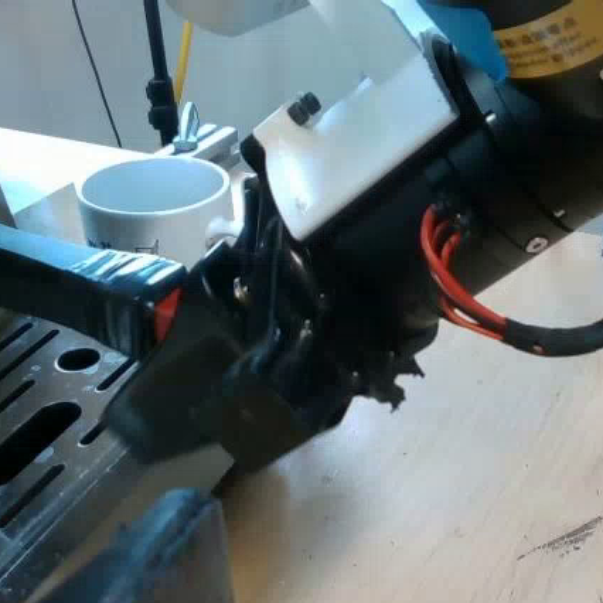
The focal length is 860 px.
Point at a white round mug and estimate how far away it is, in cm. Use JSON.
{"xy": [156, 198], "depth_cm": 50.3}
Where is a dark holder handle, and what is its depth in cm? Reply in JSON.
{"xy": [50, 272], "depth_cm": 26.2}
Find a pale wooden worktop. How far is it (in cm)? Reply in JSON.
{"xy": [545, 425], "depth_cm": 45.5}
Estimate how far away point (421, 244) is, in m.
0.213
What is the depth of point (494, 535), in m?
0.389
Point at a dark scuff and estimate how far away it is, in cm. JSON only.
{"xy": [573, 535], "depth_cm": 39.0}
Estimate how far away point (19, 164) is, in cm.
72.8
